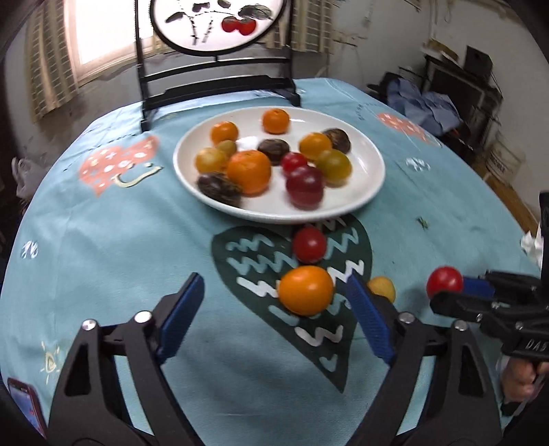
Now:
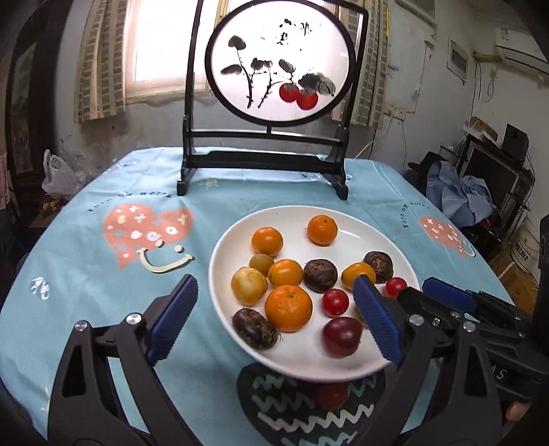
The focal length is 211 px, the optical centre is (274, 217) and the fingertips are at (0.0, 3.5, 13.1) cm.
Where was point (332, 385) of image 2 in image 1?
[306, 229]
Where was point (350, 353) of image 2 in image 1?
[318, 201]
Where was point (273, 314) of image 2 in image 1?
[234, 174]
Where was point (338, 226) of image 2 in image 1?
[290, 116]
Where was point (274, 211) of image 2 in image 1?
[229, 115]
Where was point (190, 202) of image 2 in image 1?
[154, 132]
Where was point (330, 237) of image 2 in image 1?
[284, 125]
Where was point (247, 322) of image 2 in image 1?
[210, 179]
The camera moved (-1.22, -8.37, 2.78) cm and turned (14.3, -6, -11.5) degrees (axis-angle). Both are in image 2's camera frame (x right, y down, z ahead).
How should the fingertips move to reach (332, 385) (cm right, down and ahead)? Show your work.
Same point in image 1: (306, 229)
Lens distortion: too large to triangulate
Depth by eye ≈ 13.1 cm
Right of the camera ≈ 4.9 cm
Down from the camera ≈ 14.2 cm
From the fingertips = (right, down, depth) - fingertips = (4.9, 14.2, 13.1) - (0.0, 3.5, 13.1) = (4.9, 10.7, 0.0) cm
Would closing now pinch that exact spot? no
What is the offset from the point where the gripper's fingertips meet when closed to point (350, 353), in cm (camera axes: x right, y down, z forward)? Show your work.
Same point in image 1: (318, 201)
Lens distortion: too large to triangulate
Depth by eye ≈ 15.4 cm
Right of the camera ≈ 7.0 cm
Down from the camera ≈ 12.4 cm
From the fingertips = (right, down, depth) - fingertips = (7.0, 12.4, 15.4) - (0.0, 3.5, 13.1) = (7.0, 8.9, 2.3) cm
Would closing now pinch that exact spot? no
